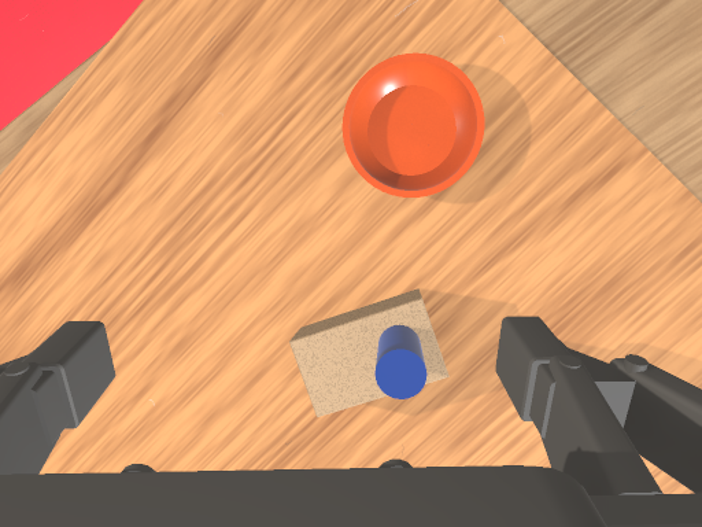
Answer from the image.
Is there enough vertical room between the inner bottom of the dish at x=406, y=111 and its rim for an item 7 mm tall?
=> Yes
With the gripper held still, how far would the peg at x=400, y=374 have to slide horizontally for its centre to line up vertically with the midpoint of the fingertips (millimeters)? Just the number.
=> 33
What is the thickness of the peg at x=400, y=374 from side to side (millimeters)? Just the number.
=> 18
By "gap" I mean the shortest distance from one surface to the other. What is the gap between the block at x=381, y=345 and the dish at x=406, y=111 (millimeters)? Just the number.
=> 43
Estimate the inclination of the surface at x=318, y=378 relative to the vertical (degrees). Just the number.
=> 90
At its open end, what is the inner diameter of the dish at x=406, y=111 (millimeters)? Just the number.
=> 55
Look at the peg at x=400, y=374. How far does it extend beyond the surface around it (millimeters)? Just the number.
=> 37
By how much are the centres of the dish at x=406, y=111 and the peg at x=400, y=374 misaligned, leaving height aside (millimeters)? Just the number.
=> 94
